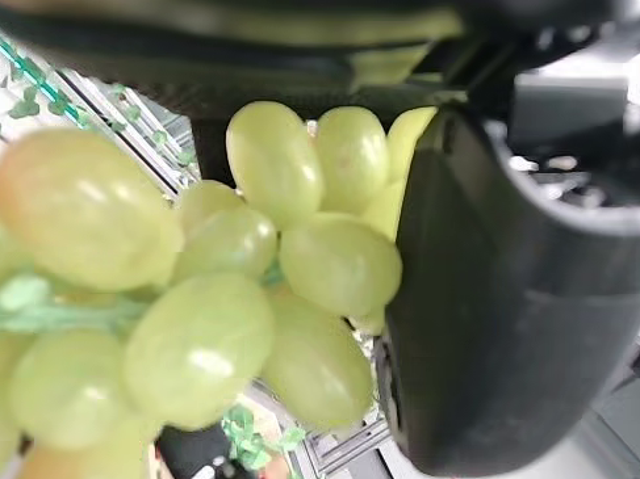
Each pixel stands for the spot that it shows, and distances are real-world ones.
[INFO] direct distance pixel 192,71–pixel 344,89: 1.0 in
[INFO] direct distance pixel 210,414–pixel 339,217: 1.8 in
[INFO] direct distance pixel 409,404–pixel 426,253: 1.3 in
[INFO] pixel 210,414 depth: 3.0 in
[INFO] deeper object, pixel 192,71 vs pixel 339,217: pixel 339,217
